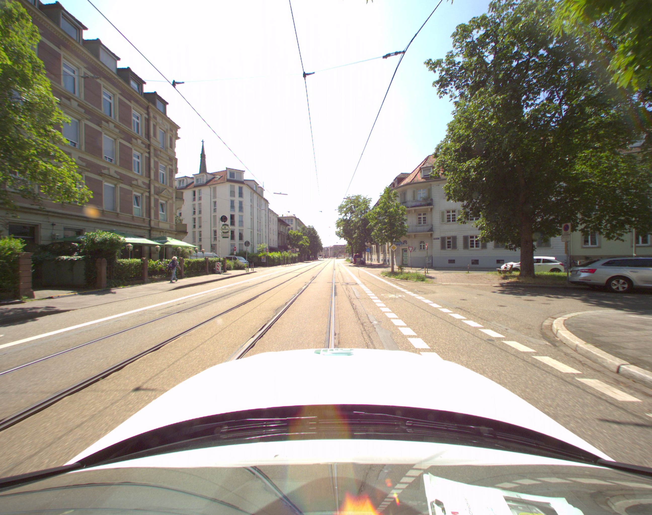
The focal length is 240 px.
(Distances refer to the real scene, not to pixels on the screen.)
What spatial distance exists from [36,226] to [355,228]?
36.8 m

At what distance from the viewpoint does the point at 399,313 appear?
658cm

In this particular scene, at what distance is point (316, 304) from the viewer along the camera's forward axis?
794cm

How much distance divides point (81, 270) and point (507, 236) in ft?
75.7

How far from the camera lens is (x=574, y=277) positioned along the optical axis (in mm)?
10782

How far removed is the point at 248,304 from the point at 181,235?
2309 cm

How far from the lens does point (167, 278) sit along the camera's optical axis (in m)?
16.3

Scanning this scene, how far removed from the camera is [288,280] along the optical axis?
1661 centimetres

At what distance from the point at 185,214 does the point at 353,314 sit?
173ft

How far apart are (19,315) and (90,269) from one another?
549cm

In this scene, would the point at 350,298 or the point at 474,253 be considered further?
the point at 474,253

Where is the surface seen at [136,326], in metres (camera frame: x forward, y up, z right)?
(5.76, -1.64, -4.58)

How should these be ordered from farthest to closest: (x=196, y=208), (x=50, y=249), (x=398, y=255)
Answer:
1. (x=196, y=208)
2. (x=398, y=255)
3. (x=50, y=249)

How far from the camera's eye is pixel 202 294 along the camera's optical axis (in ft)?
36.0

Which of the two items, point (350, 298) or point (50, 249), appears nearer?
point (350, 298)

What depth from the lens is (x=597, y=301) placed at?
7.98 metres

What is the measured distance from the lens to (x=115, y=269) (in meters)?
12.5

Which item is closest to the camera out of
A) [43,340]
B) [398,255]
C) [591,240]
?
[43,340]

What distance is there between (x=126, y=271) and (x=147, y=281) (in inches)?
52.5

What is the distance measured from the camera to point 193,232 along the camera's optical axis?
4845cm

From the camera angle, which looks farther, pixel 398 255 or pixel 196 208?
pixel 196 208

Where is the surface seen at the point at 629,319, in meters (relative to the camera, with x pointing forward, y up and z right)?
(5.55, -1.42, 6.80)

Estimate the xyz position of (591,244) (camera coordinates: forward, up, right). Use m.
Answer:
(25.06, 1.22, 26.76)
